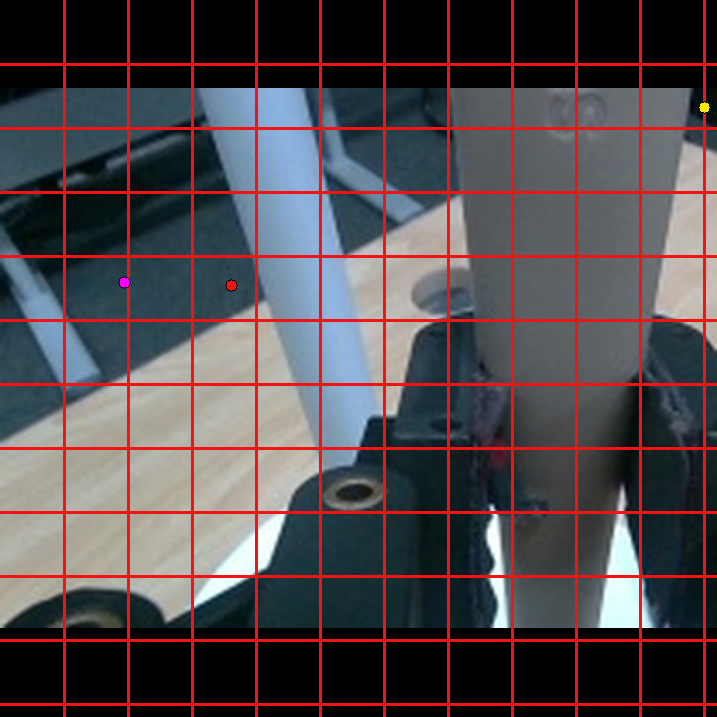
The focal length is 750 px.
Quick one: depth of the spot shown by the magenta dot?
169.0 cm
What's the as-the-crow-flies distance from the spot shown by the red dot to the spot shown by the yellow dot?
109.9 cm
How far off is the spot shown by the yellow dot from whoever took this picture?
154.3 cm
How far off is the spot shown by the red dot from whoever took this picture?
160.4 cm
